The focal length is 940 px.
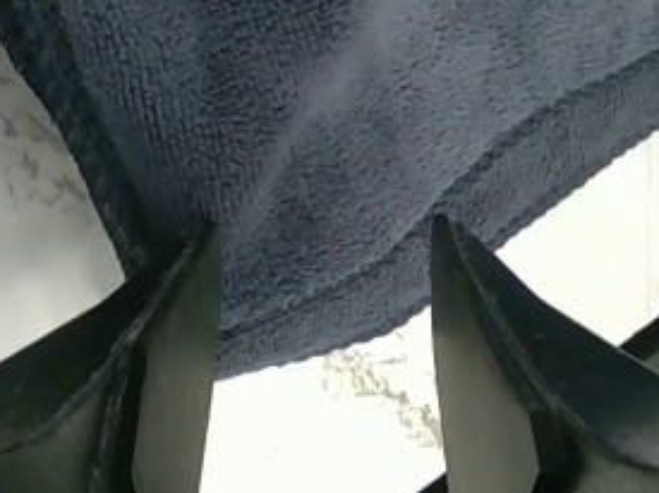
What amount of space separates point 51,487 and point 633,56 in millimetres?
172

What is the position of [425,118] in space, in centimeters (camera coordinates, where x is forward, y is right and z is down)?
(17.0, 1.7, -2.4)

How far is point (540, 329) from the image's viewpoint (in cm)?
10.1

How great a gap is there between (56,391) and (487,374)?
0.040 meters

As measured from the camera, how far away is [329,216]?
0.536 ft

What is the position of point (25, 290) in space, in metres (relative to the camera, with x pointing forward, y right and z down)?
(0.155, -0.050, 0.007)

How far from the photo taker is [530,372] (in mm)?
89

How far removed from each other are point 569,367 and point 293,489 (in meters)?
0.142

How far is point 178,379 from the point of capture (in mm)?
110

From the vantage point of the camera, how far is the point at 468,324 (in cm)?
10.6

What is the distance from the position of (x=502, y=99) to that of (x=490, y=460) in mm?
105

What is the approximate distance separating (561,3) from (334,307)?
7.4 cm

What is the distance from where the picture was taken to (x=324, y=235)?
0.541 ft

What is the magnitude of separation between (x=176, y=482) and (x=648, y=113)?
153 mm

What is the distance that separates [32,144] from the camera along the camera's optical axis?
0.468 ft

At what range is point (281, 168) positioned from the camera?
15.1 centimetres

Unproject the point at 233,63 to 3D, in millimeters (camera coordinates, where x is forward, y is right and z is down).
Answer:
(134, -14, -27)

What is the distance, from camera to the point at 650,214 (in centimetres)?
24.9
